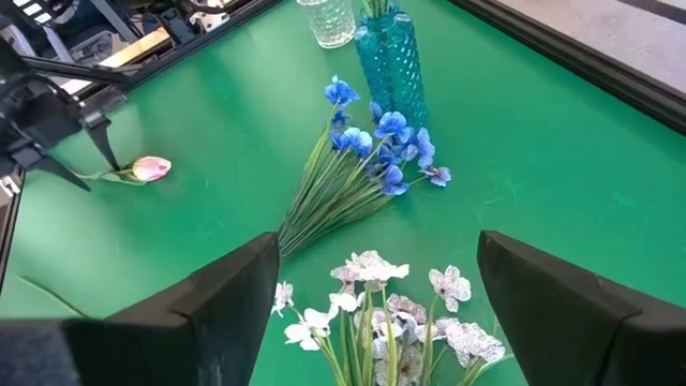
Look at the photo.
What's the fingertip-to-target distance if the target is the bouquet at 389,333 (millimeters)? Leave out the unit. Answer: 180
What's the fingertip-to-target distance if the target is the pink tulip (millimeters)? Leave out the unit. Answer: 449
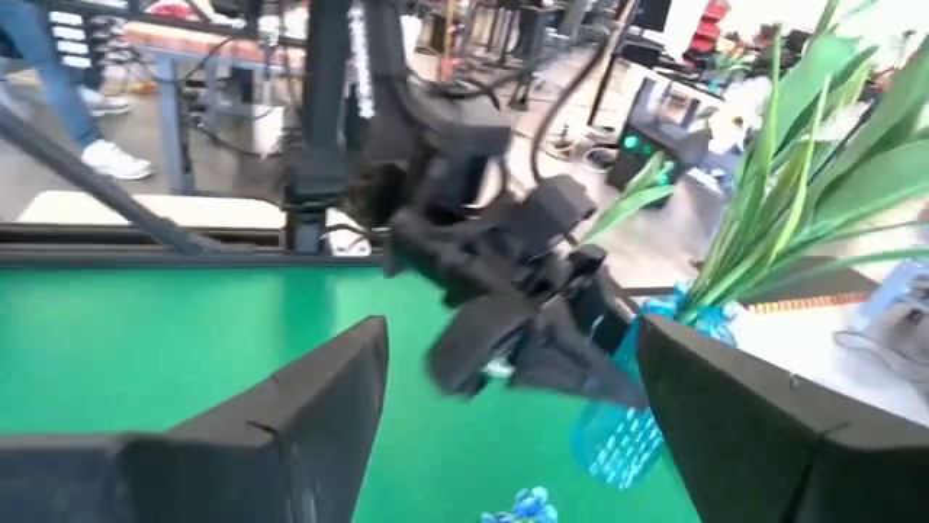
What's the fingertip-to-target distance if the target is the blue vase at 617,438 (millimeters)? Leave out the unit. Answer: 247
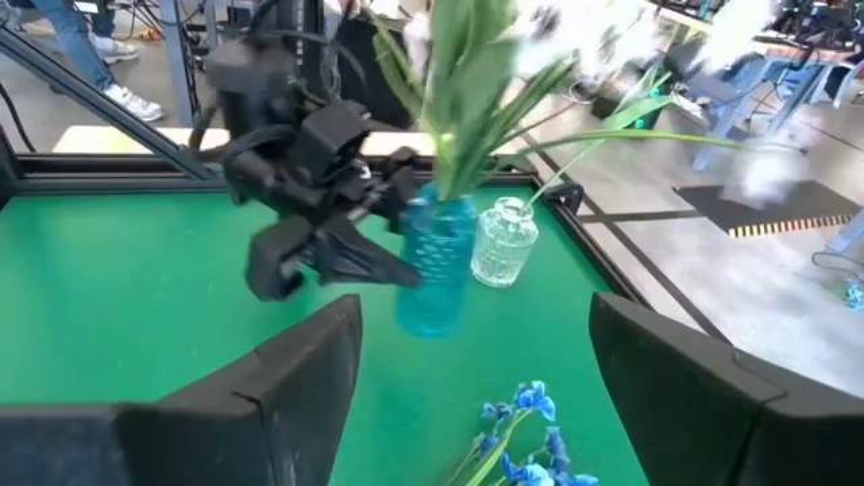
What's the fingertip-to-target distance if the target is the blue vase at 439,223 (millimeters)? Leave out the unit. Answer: 197
